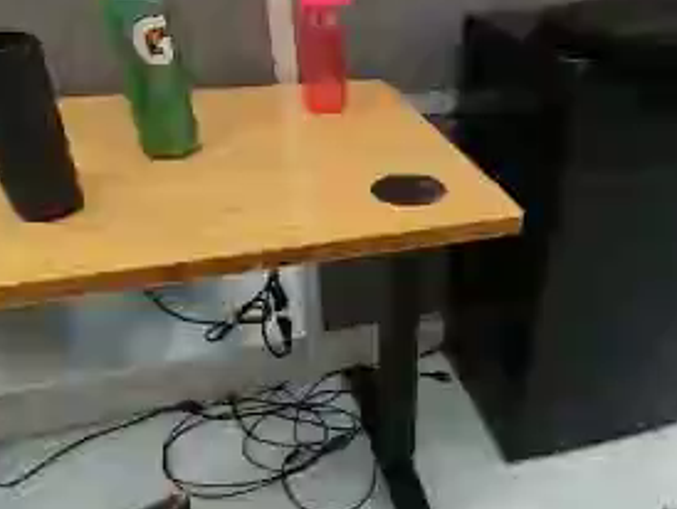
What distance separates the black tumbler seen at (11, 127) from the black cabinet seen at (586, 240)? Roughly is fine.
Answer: 800 millimetres
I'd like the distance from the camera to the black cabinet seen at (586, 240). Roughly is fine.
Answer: 979 millimetres
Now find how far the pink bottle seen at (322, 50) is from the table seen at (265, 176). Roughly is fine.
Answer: 285 millimetres
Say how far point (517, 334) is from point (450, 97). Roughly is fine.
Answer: 511 millimetres
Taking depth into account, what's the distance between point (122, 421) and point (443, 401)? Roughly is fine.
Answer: 768 millimetres
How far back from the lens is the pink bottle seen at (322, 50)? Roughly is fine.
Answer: 998 millimetres
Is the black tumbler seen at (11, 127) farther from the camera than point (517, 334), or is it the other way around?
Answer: point (517, 334)
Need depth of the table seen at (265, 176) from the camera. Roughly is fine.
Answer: 815 millimetres
